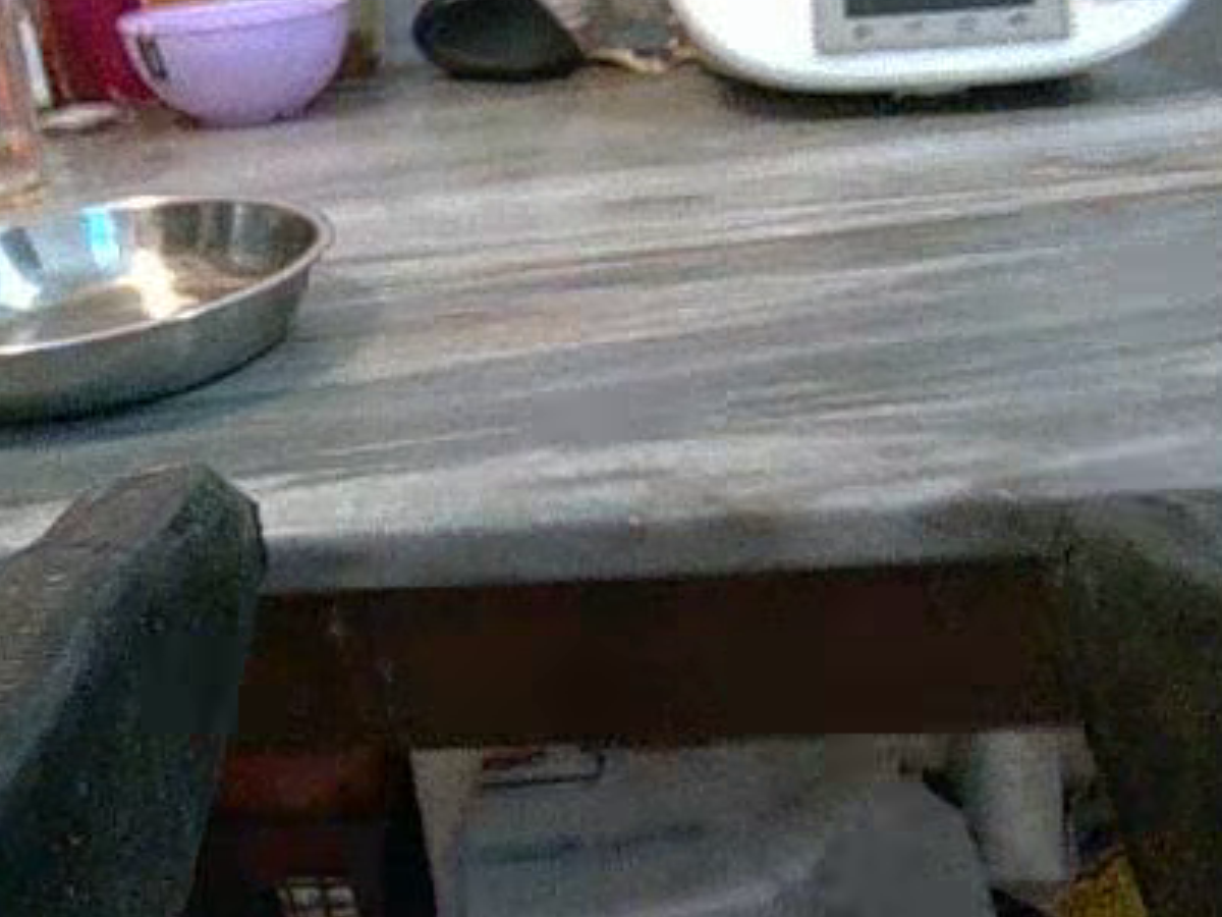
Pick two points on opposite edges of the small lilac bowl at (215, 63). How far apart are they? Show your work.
True size ≈ 12.0 cm
Edge pixels: (140, 72), (343, 49)
Size in the image = √((343 − 140)² + (72 − 49)²) = 204 px
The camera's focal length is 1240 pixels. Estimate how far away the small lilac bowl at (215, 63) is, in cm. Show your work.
Depth = focal length × true size ÷ size in the image = 1240 × 12.0 ÷ 204 = 72.9 cm
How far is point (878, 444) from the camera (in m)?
0.296
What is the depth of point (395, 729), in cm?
32.9
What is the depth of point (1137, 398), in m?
0.306
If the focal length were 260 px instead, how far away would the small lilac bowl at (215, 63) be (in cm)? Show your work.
Depth = focal length × true size ÷ size in the image = 260 × 12.0 ÷ 204 = 15.3 cm
